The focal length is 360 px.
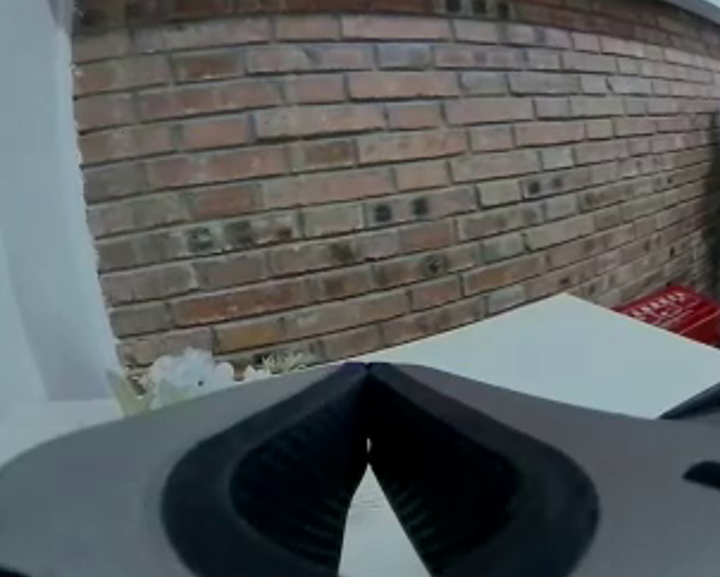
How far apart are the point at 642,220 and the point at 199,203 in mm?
1147

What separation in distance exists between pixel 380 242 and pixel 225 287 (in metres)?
0.287

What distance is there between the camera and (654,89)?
2.604 feet

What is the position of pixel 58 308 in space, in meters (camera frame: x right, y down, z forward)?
(-0.421, 0.053, 0.434)

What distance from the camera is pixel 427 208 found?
67.2 centimetres

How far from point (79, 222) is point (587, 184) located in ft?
3.542

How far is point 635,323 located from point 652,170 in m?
0.765

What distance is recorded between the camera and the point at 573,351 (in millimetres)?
411

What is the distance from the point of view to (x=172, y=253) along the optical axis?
566 millimetres

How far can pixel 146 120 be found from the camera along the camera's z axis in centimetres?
49.0

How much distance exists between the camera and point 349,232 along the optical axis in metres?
0.641

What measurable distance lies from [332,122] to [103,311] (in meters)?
0.519

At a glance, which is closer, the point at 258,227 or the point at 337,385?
the point at 337,385

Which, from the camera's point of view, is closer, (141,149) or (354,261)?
(141,149)

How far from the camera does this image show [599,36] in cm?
68.8

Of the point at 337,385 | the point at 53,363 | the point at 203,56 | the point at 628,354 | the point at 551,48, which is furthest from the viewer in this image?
the point at 551,48

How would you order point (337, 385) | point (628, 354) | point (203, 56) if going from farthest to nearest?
1. point (203, 56)
2. point (628, 354)
3. point (337, 385)

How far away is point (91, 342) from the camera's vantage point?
0.517 meters

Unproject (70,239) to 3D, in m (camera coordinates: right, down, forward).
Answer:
(-0.449, -0.051, 0.473)

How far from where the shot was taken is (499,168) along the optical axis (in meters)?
0.696

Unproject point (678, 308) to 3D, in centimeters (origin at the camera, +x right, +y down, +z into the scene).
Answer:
(85.5, 10.7, 81.3)

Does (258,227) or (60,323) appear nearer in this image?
(60,323)

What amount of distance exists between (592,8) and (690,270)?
97.9 cm
